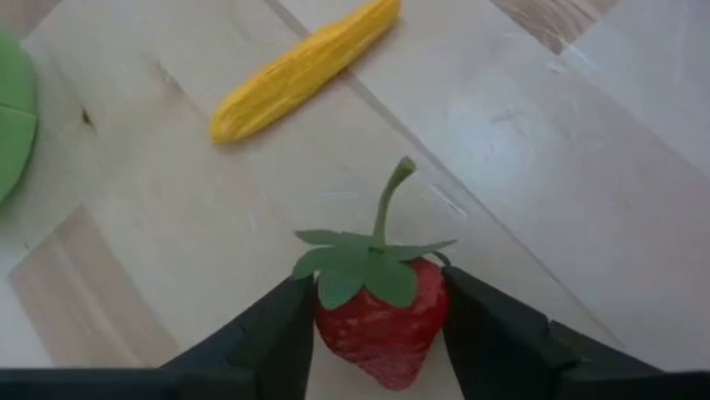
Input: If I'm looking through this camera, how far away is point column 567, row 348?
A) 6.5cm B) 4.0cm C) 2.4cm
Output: A
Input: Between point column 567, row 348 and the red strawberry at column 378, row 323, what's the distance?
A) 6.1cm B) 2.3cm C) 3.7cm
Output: C
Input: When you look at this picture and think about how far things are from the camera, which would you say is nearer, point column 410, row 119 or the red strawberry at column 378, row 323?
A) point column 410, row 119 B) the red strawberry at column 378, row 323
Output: B
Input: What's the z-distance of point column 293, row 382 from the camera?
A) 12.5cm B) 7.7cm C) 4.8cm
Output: B
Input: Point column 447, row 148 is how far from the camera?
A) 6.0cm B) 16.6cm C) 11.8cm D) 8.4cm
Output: C
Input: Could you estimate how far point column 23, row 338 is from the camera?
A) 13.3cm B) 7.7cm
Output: A
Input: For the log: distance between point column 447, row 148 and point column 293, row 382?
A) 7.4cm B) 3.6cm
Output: A
